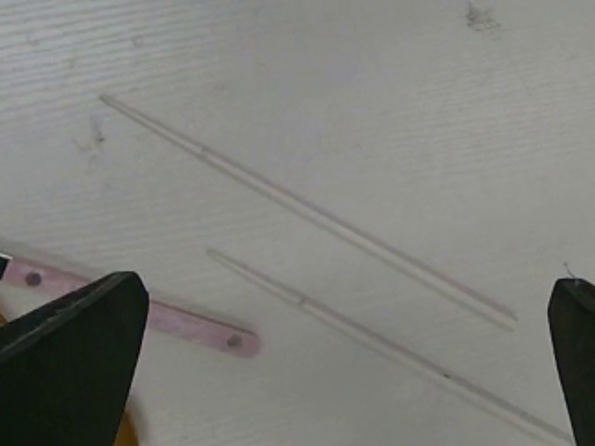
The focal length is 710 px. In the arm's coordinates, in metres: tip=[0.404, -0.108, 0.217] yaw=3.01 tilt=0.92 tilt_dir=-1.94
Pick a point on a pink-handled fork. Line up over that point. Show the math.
Pink-handled fork: pixel (206, 330)
Going straight down, the gripper lands at: (243, 243)
Gap right in the picture ≈ -0.017 m
Gap up in the picture ≈ -0.041 m
Picture right, in the arm's axes = (cos(yaw), sin(yaw)) = (cos(3.01), sin(3.01)) = (-0.991, 0.131)
Picture up, in the arm's axes = (-sin(yaw), cos(yaw)) = (-0.131, -0.991)
Move = gap right × picture right + gap up × picture up = -0.017 × (-0.991, 0.131) + (-0.041) × (-0.131, -0.991) = (0.022, 0.038) m
Goal = tip + move = (0.404, -0.108) + (0.022, 0.038) = (0.426, -0.070) m
Length of the move = √(0.022² + 0.038²) = 0.044 m
Lined up before the move (within 0.02 m)? 0.044 ≥ 0.02, so no
